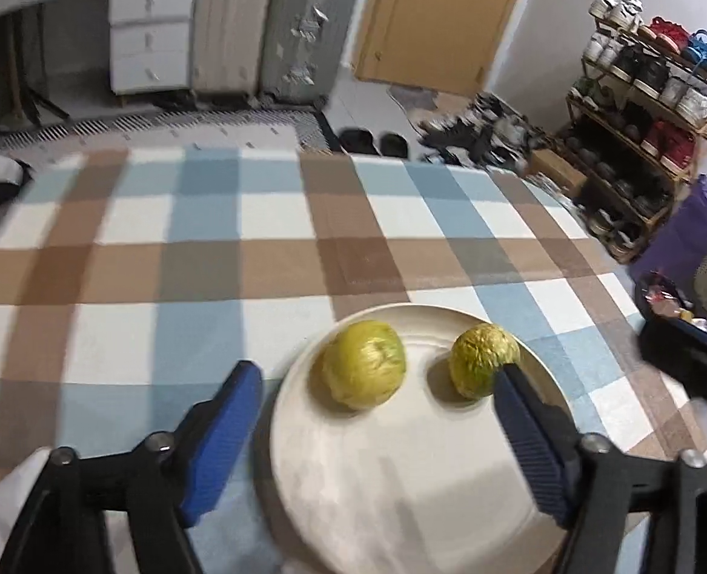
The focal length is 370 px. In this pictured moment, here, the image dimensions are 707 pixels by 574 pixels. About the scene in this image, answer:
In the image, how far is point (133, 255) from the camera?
0.855 ft

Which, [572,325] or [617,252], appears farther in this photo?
[617,252]

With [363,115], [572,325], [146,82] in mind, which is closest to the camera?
[572,325]

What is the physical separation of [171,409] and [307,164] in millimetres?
289

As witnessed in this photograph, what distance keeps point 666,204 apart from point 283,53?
167.7 cm

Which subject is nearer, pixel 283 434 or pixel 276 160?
pixel 283 434

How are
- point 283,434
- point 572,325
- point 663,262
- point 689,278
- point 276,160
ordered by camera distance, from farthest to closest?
1. point 663,262
2. point 689,278
3. point 276,160
4. point 572,325
5. point 283,434

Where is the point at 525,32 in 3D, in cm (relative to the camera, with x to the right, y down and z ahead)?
(107.6, -161.7, 176.6)

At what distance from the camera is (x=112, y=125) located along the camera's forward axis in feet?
3.921

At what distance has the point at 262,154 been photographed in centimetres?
38.6

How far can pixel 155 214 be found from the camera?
0.295 m

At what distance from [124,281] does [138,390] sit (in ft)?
0.298

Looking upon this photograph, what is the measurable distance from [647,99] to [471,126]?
32.98 inches

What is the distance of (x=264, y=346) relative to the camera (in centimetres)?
23.8

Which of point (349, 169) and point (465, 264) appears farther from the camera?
point (349, 169)

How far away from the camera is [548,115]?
5.794 ft

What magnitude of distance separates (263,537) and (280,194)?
290 millimetres

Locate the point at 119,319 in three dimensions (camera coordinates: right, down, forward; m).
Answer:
(-0.164, 0.024, 0.222)

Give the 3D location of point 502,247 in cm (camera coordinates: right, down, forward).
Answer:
(15.5, -4.1, 36.5)

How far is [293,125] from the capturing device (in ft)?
4.599

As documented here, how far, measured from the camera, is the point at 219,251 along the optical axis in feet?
0.927

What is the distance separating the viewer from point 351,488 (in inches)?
7.28

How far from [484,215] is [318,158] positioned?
199 millimetres
